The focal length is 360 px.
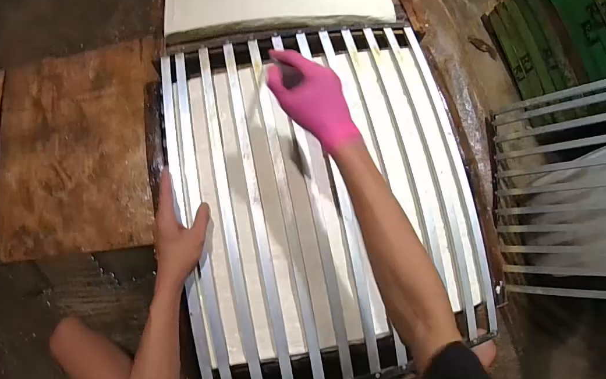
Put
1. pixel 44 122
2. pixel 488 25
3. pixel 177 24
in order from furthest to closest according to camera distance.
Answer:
pixel 488 25, pixel 44 122, pixel 177 24

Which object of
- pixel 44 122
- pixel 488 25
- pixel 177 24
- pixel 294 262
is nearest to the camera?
pixel 294 262

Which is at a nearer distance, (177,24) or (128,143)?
(177,24)

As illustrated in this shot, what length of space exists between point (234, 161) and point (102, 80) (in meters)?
0.58

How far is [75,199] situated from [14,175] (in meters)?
0.23

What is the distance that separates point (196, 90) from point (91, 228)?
44.8 cm

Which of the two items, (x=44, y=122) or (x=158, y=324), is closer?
(x=158, y=324)

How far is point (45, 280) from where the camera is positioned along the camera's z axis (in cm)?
68.7

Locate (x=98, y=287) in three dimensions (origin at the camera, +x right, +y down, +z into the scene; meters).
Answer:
(-0.472, 0.229, 0.714)

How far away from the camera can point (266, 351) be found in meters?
0.48

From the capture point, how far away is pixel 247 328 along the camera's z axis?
1.587 ft

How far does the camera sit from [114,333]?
666 mm

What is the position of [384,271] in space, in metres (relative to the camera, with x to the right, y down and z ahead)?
(0.090, 0.088, 0.377)

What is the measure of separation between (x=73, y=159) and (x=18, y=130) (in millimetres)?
226

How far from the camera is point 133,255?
0.75 meters

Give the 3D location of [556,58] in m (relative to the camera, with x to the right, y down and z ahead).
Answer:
(0.766, -0.393, 0.817)

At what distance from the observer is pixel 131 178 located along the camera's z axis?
0.79 meters

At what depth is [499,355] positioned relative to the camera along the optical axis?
784 mm

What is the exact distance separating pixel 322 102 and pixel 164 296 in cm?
31.0

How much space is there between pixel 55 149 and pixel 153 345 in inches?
26.92

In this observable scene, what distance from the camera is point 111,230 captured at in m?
0.75

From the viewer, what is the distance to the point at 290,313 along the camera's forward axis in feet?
1.62
